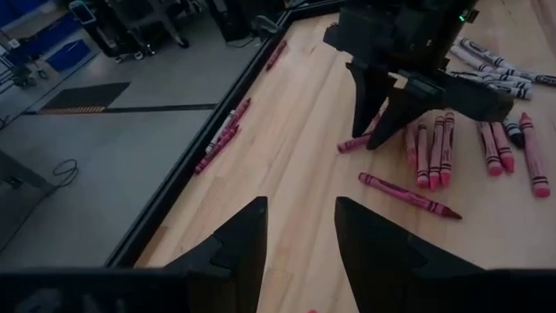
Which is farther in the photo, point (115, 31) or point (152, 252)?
point (115, 31)

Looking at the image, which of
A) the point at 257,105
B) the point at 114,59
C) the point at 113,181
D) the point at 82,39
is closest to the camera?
the point at 257,105

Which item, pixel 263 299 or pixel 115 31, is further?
pixel 115 31

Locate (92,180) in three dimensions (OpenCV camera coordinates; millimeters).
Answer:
(-1354, 177, 2117)

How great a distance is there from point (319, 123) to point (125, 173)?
2025 mm

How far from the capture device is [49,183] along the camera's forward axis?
225.0 cm

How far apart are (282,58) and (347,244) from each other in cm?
46.8

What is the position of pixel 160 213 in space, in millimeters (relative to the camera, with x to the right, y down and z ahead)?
(-138, 68, 343)

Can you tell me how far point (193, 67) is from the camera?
9.568 feet

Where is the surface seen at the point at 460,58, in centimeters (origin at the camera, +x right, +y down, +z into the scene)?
(22.3, -12.0, 35.1)

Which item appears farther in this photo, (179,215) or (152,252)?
(179,215)

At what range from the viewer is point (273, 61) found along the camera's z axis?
0.516 m

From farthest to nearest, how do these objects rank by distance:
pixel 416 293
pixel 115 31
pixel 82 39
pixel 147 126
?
pixel 82 39 > pixel 115 31 > pixel 147 126 > pixel 416 293

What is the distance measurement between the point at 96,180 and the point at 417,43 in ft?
7.805

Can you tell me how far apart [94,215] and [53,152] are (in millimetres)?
1352

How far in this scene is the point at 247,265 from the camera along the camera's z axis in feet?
0.214

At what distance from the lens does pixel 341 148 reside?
0.318 m

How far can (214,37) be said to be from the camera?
3273 mm

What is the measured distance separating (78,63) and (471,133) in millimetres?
5649

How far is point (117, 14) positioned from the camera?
326.2cm

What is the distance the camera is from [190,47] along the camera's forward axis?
130.70 inches

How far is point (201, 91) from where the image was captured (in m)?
2.498

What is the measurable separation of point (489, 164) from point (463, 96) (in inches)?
3.10
